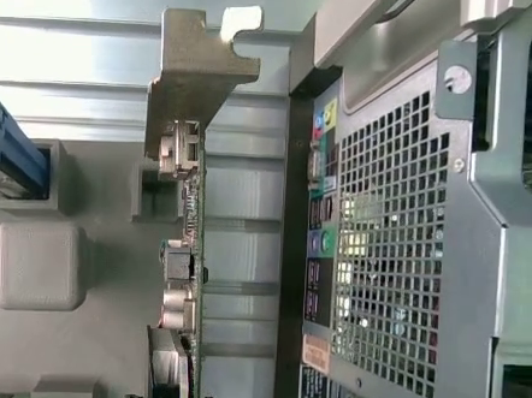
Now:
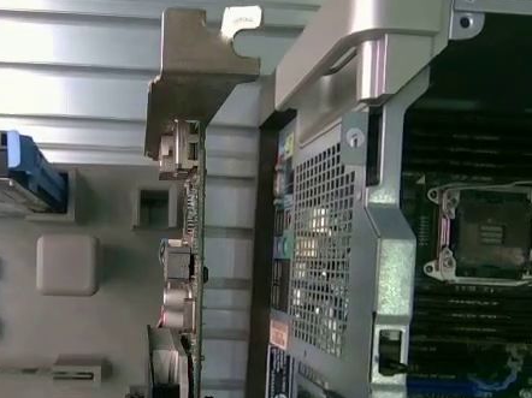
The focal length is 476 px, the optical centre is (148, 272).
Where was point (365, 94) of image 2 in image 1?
[475, 15]
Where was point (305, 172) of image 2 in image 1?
[356, 145]
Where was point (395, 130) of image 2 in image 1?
[516, 70]
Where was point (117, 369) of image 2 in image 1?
[112, 393]
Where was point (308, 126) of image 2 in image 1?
[361, 86]
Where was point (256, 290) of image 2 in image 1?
[286, 296]
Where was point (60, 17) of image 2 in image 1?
out of view
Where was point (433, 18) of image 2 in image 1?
out of view
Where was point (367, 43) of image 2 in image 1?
out of view
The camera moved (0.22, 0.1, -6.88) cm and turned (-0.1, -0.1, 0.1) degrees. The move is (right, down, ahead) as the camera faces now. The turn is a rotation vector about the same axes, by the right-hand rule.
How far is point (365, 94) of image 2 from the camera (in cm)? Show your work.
Same point in image 1: (475, 15)
Lens distortion: small
With the camera's turn undone = (475, 15) rotated by (0.1, 0.1, -0.1) degrees = (476, 13)
Disparity in x = 476 − 365 = 111 px
Pixels from centre = 476 − 148 = 328 px
Depth = (focal length × move right − pixels from centre × move ahead) / disparity = (476 × 0.22 − 328 × (-6.88)) / 111 = (104.72 − (-2256.64)) / 111 = 2361.36 / 111 = 21.3 cm
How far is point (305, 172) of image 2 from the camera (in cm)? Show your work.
Same point in image 1: (356, 145)
Lens distortion: small
With the camera's turn undone = (356, 145) rotated by (0.1, 0.1, -0.1) degrees = (357, 144)
Disparity in x = 357 − 305 = 52 px
Pixels from centre = 357 − 148 = 209 px
Depth = (focal length × move right − pixels from centre × move ahead) / disparity = (476 × 0.22 − 209 × (-6.88)) / 52 = (104.72 − (-1437.92)) / 52 = 1542.64 / 52 = 29.7 cm
